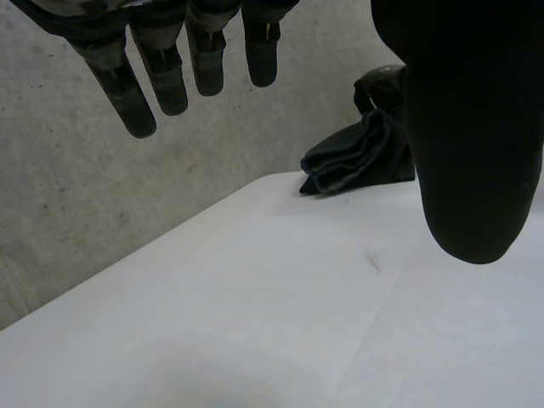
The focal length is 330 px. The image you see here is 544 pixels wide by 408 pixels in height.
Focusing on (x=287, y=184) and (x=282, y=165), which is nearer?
(x=287, y=184)

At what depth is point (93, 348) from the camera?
38.4 centimetres

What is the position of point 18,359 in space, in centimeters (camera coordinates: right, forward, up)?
(-31.9, 41.5, -19.2)

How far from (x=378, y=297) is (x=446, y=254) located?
3.81 inches

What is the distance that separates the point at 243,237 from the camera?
56.9 centimetres

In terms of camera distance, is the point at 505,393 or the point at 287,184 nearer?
the point at 505,393

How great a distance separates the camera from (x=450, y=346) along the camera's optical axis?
9.74 inches

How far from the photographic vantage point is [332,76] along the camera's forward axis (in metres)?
1.333

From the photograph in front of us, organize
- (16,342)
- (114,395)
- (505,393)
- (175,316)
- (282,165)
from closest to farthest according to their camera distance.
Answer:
(505,393) → (114,395) → (175,316) → (16,342) → (282,165)

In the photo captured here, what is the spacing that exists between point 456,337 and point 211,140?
2.378ft

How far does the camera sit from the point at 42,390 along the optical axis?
340 mm

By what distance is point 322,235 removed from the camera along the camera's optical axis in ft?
1.605

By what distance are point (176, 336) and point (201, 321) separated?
0.099 feet

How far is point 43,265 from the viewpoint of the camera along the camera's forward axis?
1.868 feet

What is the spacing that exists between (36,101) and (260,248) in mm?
460

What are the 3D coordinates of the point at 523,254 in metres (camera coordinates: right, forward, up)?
(0.240, 0.317, -0.046)

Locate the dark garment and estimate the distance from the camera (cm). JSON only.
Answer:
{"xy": [362, 157], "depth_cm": 59.0}

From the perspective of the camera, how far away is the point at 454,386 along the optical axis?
0.714 feet
